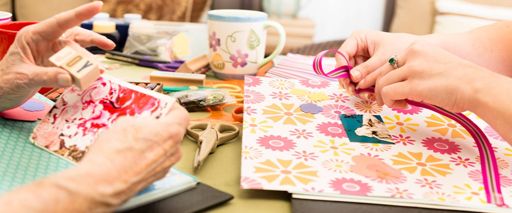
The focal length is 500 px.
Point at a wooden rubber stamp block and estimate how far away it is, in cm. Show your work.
Pixel: (177, 78)
Edges: (149, 77), (204, 80)
Size in pixels = √((204 − 149)² + (80 − 77)²) = 55 px
Actual size ≈ 9.4 cm
Distance from the camera = focal length × actual size / size in pixels = 500 × 9.4 / 55 = 85.5 cm
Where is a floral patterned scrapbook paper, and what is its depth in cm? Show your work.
Pixel: (94, 114)
Edges: (31, 140), (168, 96)
Size in pixels = √((168 − 31)² + (140 − 96)²) = 144 px
Actual size ≈ 16.6 cm
Distance from the camera = focal length × actual size / size in pixels = 500 × 16.6 / 144 = 57.6 cm
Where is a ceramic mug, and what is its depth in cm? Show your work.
Pixel: (239, 42)
Edges: (210, 62), (272, 21)
Size in pixels = √((272 − 210)² + (62 − 21)²) = 74 px
Actual size ≈ 13.7 cm
Distance from the camera = focal length × actual size / size in pixels = 500 × 13.7 / 74 = 92.6 cm
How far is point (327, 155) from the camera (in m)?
0.600
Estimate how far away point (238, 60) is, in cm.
93.1
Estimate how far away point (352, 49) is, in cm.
79.1
